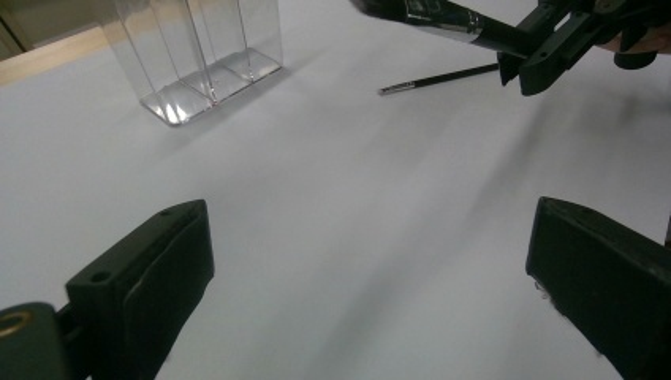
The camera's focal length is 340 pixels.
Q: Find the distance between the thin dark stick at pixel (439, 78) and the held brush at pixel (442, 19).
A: 20.8 cm
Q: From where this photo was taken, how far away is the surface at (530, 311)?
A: 18.7 cm
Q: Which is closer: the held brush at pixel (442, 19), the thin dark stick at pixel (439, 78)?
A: The held brush
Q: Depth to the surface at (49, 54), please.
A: 38.3 cm
